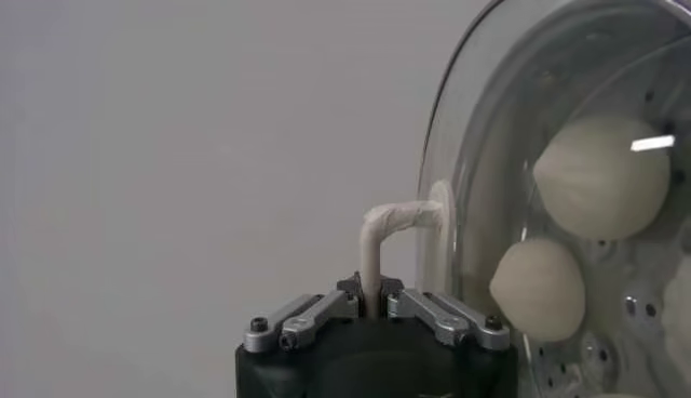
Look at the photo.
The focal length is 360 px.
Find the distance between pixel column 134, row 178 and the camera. about 47.9cm
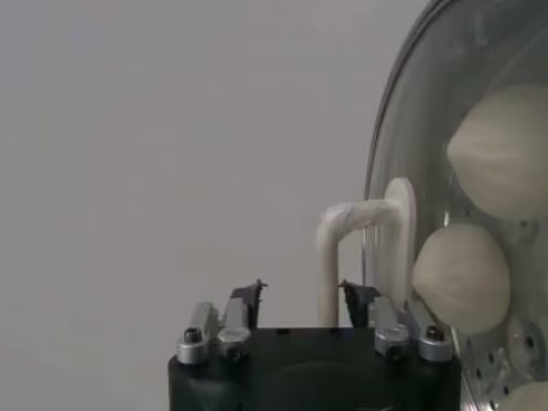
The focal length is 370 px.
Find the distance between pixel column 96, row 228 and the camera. about 47.8cm
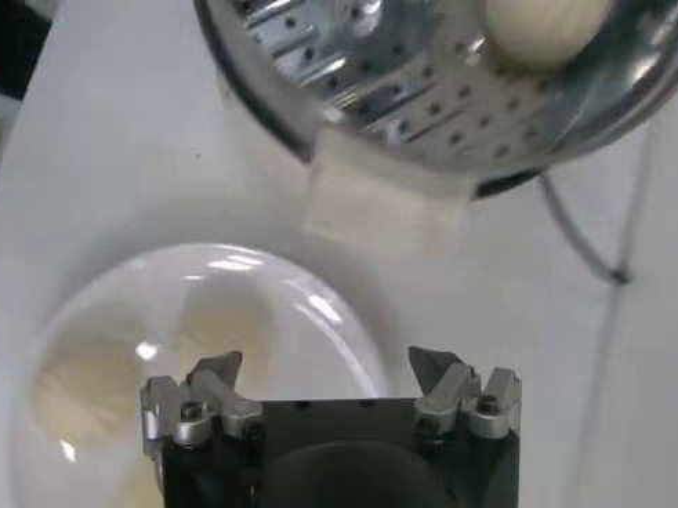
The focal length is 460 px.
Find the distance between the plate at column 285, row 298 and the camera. about 39.9cm
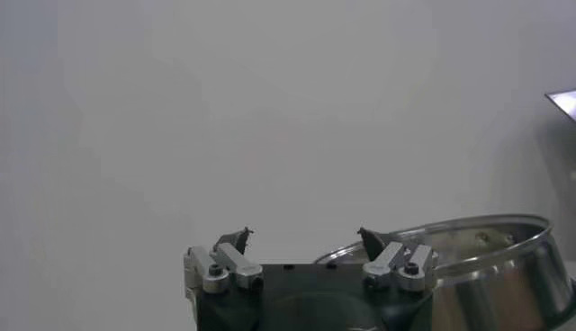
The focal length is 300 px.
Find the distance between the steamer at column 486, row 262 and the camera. about 26.1cm
